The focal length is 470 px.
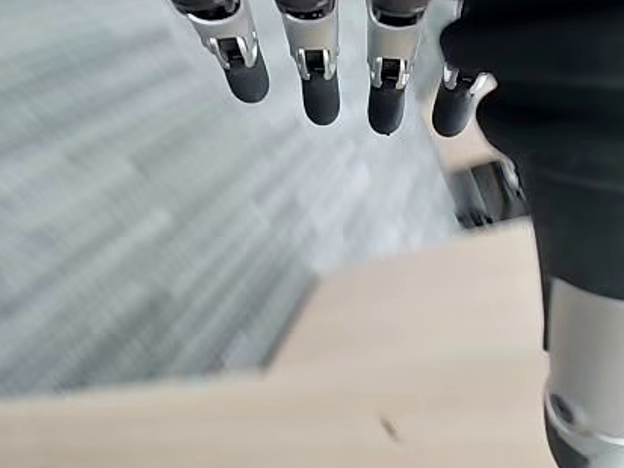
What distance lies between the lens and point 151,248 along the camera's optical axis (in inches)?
33.91

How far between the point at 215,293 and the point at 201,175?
243mm

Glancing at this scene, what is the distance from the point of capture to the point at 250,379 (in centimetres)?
28.2

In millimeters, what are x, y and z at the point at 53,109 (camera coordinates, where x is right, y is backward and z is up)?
(-402, -788, 195)

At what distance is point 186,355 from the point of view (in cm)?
86.5

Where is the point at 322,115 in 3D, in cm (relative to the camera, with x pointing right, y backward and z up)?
(0.5, -19.6, 4.9)

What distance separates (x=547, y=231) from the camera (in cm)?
6.4

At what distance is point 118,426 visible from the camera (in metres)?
0.34

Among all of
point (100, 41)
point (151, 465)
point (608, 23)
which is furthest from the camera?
point (100, 41)

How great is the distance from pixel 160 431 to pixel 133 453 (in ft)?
0.15

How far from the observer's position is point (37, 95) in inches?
30.33

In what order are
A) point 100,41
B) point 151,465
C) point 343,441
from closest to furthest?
point 343,441 < point 151,465 < point 100,41

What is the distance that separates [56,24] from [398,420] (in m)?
0.88

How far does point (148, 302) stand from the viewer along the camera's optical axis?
830 millimetres

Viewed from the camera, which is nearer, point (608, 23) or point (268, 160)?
point (608, 23)

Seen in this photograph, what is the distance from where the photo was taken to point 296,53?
17.2cm

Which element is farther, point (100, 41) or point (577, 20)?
point (100, 41)

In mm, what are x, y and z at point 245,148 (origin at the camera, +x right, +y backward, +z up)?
(-152, -1124, 199)

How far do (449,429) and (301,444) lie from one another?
0.09m

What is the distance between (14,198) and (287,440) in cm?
62.8

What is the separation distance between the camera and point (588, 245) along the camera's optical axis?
2.31 inches

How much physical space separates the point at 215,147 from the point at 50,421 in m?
0.73

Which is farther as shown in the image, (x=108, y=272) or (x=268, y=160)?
(x=268, y=160)
